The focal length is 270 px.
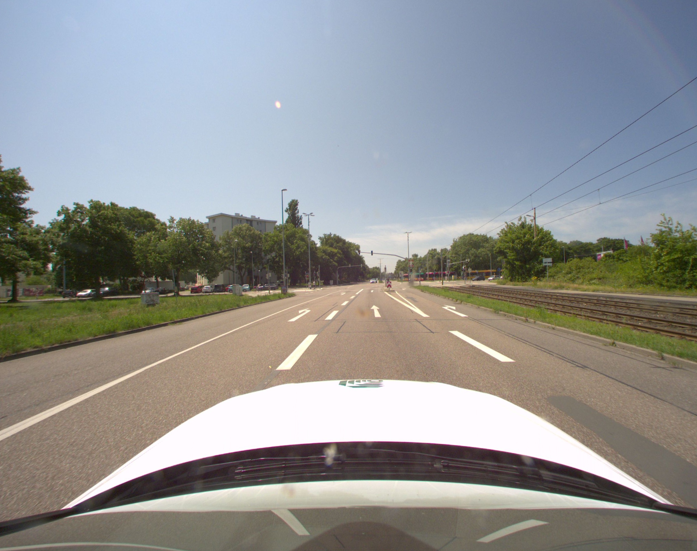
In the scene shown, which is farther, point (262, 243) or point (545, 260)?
point (262, 243)

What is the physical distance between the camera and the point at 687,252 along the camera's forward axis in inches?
708

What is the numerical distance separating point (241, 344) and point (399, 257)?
43.2m

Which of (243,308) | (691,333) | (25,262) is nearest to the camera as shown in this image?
(691,333)

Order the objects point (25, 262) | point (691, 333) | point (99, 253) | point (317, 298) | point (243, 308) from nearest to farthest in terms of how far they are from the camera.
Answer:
point (691, 333), point (243, 308), point (317, 298), point (25, 262), point (99, 253)

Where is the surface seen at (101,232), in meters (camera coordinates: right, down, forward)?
(-33.80, -5.82, 38.30)

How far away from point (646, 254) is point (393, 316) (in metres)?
29.9

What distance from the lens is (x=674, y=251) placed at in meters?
18.5

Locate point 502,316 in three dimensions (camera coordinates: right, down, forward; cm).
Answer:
(611, 161, 1048)

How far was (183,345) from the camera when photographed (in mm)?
7347

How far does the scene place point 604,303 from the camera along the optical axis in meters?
13.6

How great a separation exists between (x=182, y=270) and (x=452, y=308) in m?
36.9

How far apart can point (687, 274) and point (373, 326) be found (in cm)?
2442

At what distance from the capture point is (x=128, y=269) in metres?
40.3

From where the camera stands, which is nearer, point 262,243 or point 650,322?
point 650,322

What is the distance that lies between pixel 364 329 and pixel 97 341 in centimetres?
857

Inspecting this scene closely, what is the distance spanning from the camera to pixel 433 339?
6.76 m

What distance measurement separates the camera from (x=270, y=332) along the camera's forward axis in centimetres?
861

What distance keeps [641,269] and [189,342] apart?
109 ft

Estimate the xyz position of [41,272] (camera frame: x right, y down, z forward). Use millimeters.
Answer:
(-34659, -348, 31873)

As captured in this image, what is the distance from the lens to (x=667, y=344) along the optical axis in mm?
5131

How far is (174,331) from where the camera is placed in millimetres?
10163

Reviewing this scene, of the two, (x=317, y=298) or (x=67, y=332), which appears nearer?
(x=67, y=332)
